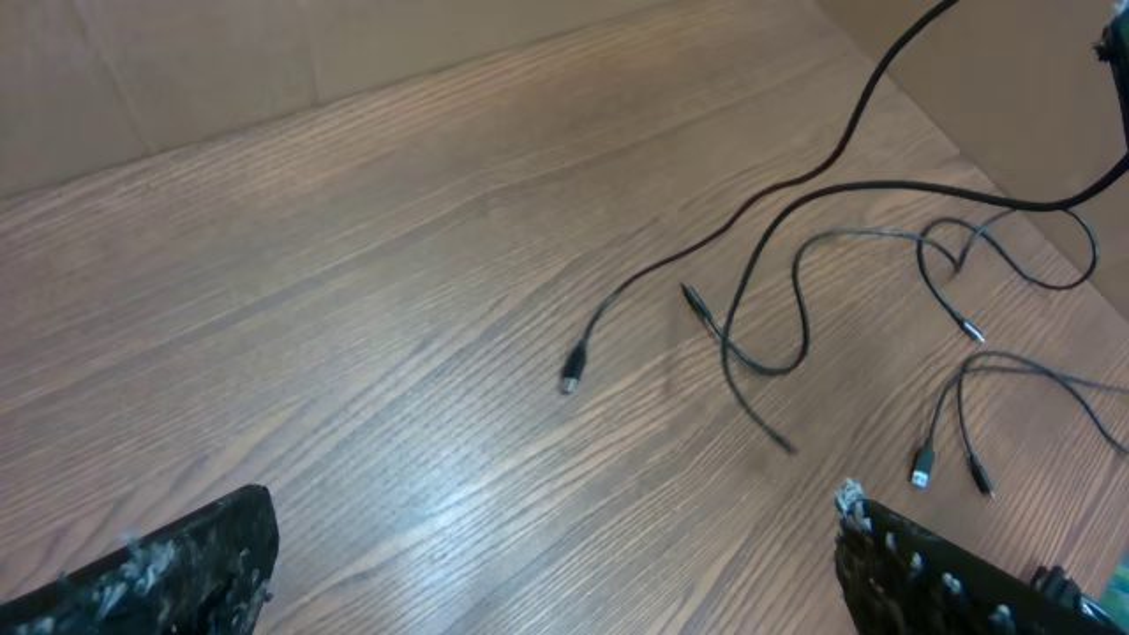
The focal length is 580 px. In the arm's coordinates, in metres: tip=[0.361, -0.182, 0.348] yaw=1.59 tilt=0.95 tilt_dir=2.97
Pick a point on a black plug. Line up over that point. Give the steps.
Black plug: pixel (577, 358)
Spot straight below the gripper: (429, 585)
Error right in the picture ≈ 0.107 m
Error up in the picture ≈ 0.184 m
Picture right, in the arm's axes = (cos(yaw), sin(yaw)) = (cos(1.59), sin(1.59)) = (-0.019, 1.000)
Picture up, in the arm's axes = (-sin(yaw), cos(yaw)) = (-1.000, -0.019)
Move = error right * picture right + error up * picture up = 0.107 * (-0.019, 1.000) + 0.184 * (-1.000, -0.019) = (-0.186, 0.104) m
Goal = tip + move = (0.361, -0.182) + (-0.186, 0.104) = (0.175, -0.078) m
Length of the move = sqrt((-0.186)^2 + 0.104^2) = 0.213 m
Lined up before the move (within 0.02 m)? 0.213 >= 0.02, so no
